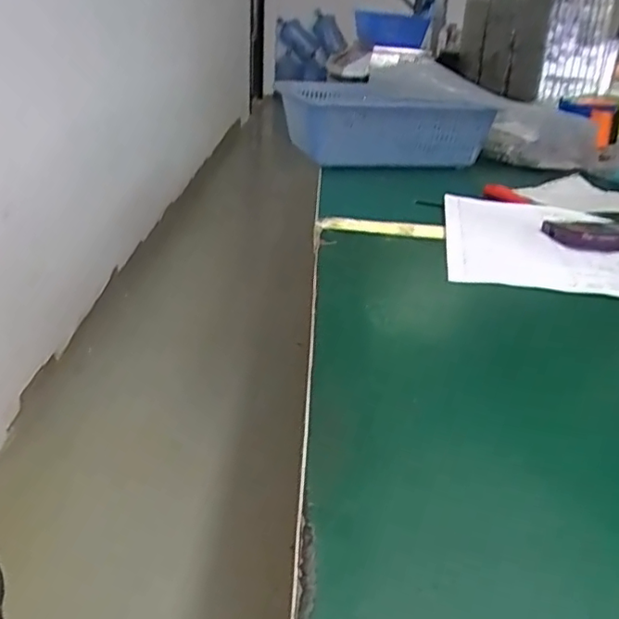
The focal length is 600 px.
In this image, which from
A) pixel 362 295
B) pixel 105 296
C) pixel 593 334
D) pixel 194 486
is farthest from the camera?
pixel 105 296

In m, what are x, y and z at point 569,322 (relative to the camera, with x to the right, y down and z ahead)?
(0.226, 0.011, 0.521)

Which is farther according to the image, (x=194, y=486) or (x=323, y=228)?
(x=194, y=486)

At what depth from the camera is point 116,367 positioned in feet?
6.827

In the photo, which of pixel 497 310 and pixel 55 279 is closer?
pixel 497 310

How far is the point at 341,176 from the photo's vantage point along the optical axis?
91.8 centimetres

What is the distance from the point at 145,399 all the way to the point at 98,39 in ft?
3.580

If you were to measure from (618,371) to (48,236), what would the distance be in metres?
1.660

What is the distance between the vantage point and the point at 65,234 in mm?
1840

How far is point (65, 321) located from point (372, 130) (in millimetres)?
1537

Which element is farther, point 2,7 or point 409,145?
point 2,7

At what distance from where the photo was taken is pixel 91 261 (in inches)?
84.31

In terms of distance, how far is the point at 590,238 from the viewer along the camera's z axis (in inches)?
23.30

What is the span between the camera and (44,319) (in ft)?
6.643

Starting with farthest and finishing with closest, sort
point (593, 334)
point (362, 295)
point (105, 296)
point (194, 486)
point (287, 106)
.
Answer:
point (105, 296) > point (194, 486) > point (287, 106) > point (362, 295) > point (593, 334)

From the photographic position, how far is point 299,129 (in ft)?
2.994

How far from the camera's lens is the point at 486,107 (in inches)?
35.28

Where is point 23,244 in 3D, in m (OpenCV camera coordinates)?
(-0.846, -0.193, 1.773)

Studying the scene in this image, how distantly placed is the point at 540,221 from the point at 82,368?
171.8cm

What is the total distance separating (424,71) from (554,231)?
0.433 metres

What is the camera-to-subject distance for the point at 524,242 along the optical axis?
592 millimetres

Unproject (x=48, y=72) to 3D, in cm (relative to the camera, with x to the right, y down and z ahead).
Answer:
(-64.1, -58.2, 147.2)

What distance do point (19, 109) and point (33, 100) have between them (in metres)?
0.043
